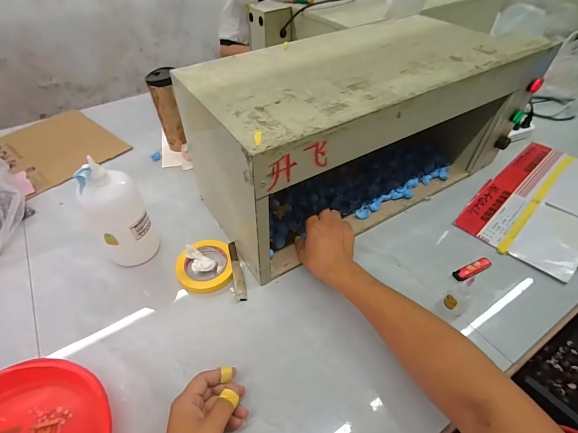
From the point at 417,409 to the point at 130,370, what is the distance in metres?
0.408

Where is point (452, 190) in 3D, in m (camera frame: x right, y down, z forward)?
(0.361, -0.057, 0.729)

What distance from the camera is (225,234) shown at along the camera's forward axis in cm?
64.3

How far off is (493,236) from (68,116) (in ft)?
3.760

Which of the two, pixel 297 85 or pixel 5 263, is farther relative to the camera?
pixel 5 263

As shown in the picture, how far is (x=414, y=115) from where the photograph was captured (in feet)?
1.631

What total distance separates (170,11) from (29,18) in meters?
0.698

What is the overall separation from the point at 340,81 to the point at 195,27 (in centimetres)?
181.5

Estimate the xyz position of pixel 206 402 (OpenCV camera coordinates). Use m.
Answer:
(-0.108, 0.242, 0.406)

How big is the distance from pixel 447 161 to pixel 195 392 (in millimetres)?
713

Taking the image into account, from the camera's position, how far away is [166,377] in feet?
1.499

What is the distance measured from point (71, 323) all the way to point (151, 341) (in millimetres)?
143

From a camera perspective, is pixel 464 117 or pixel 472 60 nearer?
pixel 472 60

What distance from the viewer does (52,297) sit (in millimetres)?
534

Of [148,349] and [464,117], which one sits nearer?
[148,349]

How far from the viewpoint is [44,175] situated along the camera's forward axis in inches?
30.11

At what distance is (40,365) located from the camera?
0.425 m

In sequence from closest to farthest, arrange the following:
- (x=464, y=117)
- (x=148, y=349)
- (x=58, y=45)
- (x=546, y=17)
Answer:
(x=148, y=349) → (x=464, y=117) → (x=546, y=17) → (x=58, y=45)

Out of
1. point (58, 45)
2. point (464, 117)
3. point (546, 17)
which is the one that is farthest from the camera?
point (58, 45)

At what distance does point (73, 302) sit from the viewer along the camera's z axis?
52.8 centimetres

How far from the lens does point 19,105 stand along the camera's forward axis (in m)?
1.664

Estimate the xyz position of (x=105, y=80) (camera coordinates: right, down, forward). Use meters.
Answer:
(-1.087, -0.798, 1.844)

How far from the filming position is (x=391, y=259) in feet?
2.020
